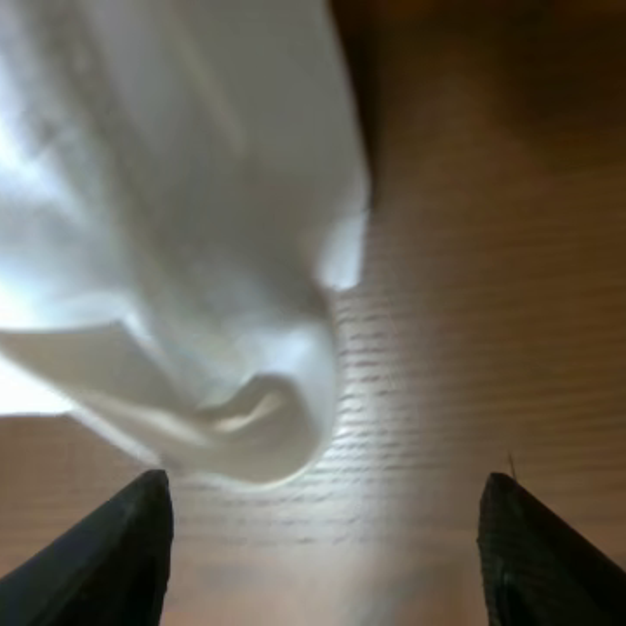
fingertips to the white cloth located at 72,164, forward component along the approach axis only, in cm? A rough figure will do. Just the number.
9
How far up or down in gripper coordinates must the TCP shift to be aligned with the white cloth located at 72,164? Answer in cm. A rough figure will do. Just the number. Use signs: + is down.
-4
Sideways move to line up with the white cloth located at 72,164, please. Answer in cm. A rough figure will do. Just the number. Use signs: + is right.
-7
